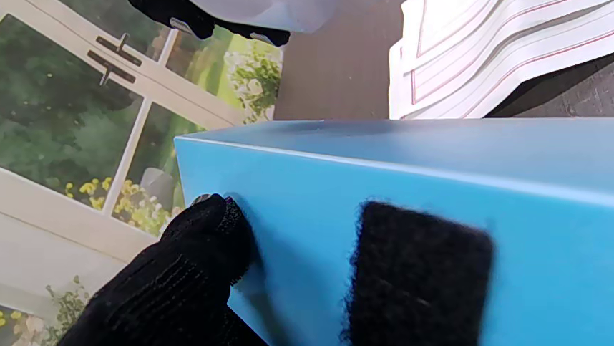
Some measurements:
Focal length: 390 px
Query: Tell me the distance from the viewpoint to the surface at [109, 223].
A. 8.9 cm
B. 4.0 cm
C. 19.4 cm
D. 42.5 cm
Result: D
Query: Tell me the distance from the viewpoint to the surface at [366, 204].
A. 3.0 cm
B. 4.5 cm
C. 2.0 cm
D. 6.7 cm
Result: D
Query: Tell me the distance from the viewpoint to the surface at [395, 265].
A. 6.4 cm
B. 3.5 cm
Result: A
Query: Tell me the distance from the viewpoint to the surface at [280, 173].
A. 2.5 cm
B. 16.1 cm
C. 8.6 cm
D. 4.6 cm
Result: C
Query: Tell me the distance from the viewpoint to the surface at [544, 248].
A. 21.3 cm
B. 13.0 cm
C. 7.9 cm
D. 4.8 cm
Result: D
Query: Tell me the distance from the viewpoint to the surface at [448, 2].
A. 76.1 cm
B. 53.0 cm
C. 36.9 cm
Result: C
